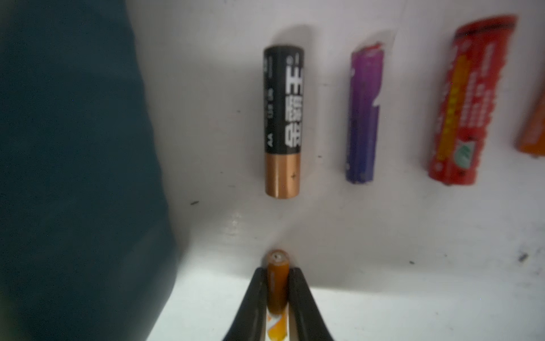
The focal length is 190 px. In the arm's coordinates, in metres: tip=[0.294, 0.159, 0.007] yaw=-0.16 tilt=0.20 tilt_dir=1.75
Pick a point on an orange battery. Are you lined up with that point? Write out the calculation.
Orange battery: at (277, 283)
Where the gripper would land: (273, 278)
Offset right in the picture: about 0.002 m
Offset up in the picture: about 0.006 m (measured in the arm's xy plane; from this camera angle, the point appears below the landing spot)
Picture right, in the arm's axes = (cos(yaw), sin(yaw)) = (cos(-0.16), sin(-0.16)) = (0.987, -0.159)
Picture up, in the arm's axes = (-sin(yaw), cos(yaw)) = (0.159, 0.987)
Move = offset right * picture right + offset up * picture up = 0.002 * (0.987, -0.159) + 0.006 * (0.159, 0.987) = (0.003, 0.006) m
Goal = tip + move = (0.294, 0.159) + (0.003, 0.006) = (0.297, 0.165) m
Distance to move = sqrt(0.003^2 + 0.006^2) = 0.007 m
Lined up (within 0.02 m)? 0.007 < 0.02, so yes
